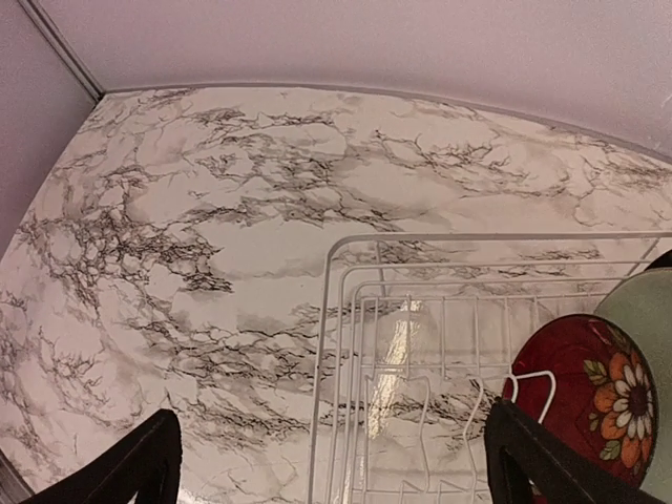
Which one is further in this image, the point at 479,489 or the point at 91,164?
the point at 91,164

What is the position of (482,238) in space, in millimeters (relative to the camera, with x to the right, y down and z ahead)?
(160, -11, 352)

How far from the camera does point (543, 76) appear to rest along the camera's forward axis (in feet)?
1.197

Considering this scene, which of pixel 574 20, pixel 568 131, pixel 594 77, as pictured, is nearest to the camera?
pixel 574 20

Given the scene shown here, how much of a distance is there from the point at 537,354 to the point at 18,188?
920 millimetres

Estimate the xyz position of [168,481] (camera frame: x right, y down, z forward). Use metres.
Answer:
(-0.045, 0.066, 0.082)

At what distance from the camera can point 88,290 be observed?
1.397ft

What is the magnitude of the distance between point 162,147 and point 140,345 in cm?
31.4

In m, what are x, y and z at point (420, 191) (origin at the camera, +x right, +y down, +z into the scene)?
(0.104, -0.064, 0.391)

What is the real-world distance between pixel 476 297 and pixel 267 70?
1.495 ft

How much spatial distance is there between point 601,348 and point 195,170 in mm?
499

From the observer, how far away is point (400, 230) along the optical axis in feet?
1.230

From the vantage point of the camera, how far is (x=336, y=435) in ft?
0.976

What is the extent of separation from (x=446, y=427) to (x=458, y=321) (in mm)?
99

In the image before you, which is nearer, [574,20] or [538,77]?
[574,20]

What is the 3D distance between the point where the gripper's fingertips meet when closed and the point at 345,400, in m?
0.234

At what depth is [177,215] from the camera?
44.7 centimetres

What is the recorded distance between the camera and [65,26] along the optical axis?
1.710 feet

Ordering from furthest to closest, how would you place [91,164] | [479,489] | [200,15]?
[91,164] > [200,15] > [479,489]

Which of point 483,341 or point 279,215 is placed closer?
point 483,341

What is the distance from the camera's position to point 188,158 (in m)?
0.492

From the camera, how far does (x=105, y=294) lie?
0.416 m

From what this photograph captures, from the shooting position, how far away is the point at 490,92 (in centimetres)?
42.2

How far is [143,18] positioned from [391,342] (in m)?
0.630

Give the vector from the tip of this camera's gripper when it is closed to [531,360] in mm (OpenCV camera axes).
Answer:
(159, 35, 150)

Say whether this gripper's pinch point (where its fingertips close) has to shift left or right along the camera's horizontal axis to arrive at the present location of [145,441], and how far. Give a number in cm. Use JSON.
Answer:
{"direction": "left", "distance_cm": 4.7}

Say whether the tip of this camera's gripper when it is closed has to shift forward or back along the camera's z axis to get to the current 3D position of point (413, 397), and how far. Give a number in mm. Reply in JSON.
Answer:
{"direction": "forward", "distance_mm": 206}
